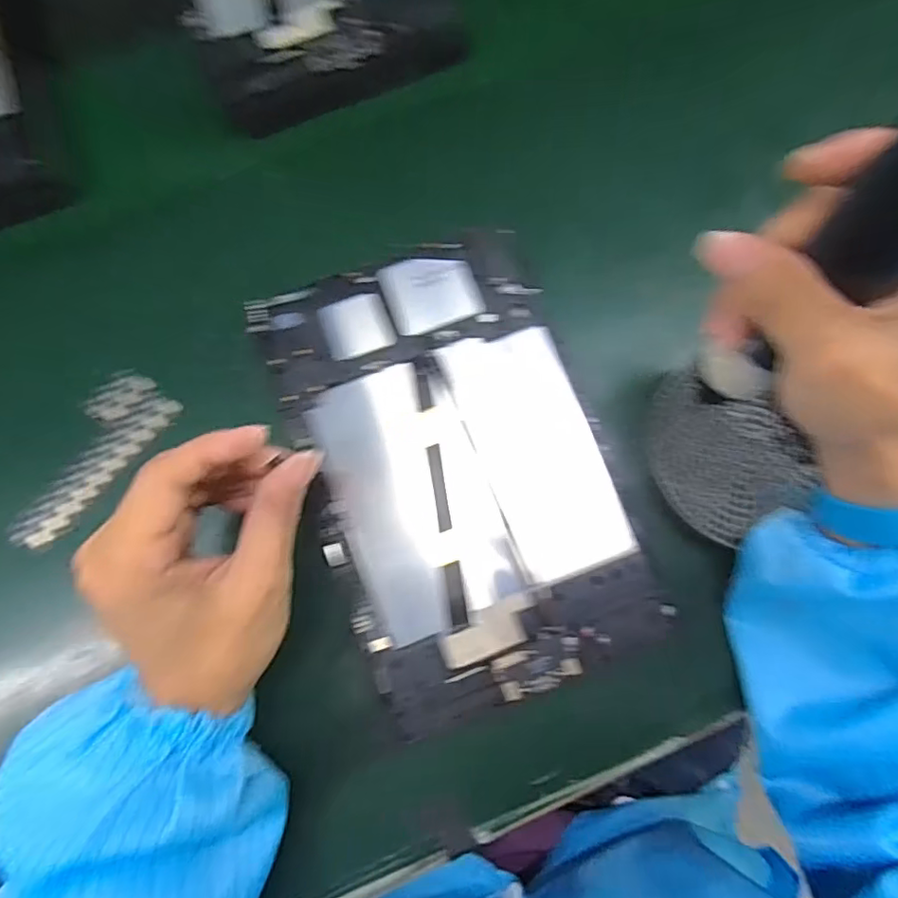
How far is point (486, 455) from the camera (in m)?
0.289
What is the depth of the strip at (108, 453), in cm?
30.0
